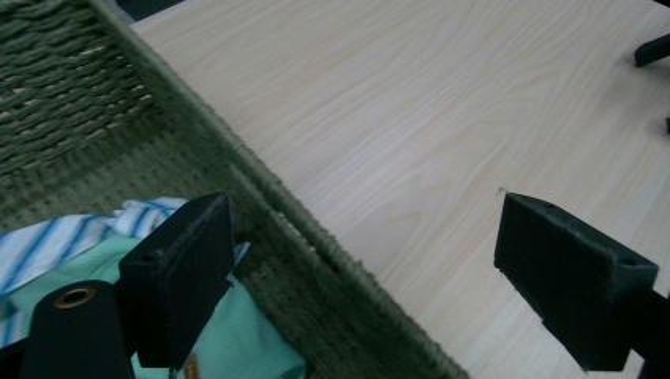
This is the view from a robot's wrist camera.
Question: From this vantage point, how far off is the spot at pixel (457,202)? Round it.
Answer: 11 inches

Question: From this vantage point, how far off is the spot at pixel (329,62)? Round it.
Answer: 14 inches

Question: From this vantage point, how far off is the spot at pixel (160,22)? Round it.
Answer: 15 inches

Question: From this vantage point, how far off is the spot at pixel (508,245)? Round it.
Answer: 4 inches

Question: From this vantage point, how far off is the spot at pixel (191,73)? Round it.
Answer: 13 inches

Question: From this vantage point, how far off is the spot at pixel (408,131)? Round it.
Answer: 12 inches

